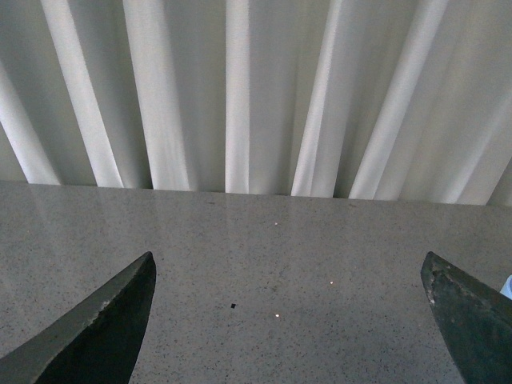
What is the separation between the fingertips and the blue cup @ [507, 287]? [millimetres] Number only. 369
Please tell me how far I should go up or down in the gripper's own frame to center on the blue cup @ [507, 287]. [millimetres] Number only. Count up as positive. -189
